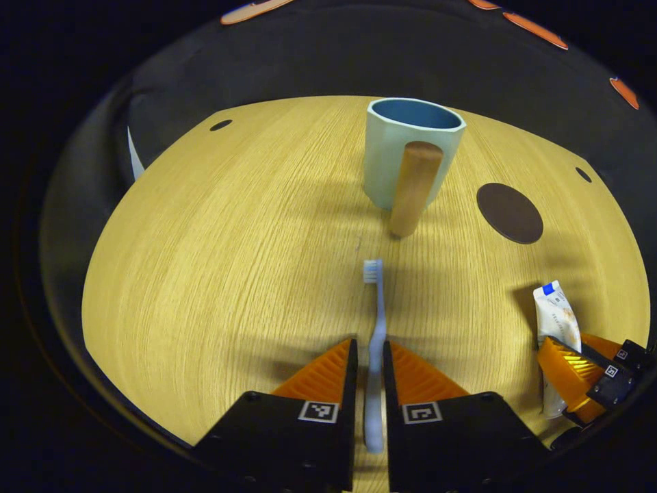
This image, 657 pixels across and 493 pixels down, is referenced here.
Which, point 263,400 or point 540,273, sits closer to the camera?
point 263,400

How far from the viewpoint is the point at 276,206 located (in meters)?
0.232

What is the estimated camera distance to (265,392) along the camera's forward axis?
5.42 inches

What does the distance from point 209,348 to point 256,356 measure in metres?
0.052

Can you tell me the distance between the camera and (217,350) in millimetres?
160

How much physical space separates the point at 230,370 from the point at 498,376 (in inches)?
9.22

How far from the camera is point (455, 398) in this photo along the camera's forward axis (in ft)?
0.184

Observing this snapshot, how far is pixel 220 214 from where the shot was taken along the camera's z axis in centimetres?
24.0

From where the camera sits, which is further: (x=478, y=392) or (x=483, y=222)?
(x=483, y=222)

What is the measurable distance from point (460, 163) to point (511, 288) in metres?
0.200

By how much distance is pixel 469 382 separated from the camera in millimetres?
117

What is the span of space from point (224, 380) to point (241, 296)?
93 millimetres

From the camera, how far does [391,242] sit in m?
0.193

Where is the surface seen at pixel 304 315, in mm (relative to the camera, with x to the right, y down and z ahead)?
(-21, 63, 169)

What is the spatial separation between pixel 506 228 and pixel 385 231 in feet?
0.469

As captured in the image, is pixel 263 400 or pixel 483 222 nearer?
pixel 263 400

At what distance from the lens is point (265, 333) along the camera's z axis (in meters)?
0.166

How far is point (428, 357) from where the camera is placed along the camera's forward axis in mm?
137

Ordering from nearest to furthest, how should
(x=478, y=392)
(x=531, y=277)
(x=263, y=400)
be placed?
(x=263, y=400)
(x=478, y=392)
(x=531, y=277)

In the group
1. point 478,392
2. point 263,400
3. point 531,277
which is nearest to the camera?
point 263,400

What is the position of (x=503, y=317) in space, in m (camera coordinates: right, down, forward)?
(0.155, 0.074, 0.141)

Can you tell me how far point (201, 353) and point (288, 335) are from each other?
9.8cm

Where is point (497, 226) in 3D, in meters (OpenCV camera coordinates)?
(0.181, -0.026, 0.186)
